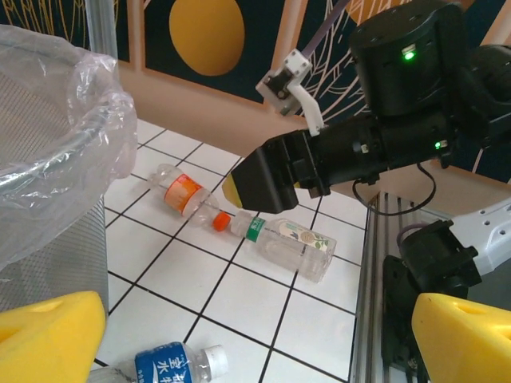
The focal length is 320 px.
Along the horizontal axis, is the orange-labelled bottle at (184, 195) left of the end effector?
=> Yes.
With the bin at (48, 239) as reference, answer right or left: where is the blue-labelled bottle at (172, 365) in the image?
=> Right.
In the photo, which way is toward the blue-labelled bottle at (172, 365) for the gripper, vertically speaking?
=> Down.
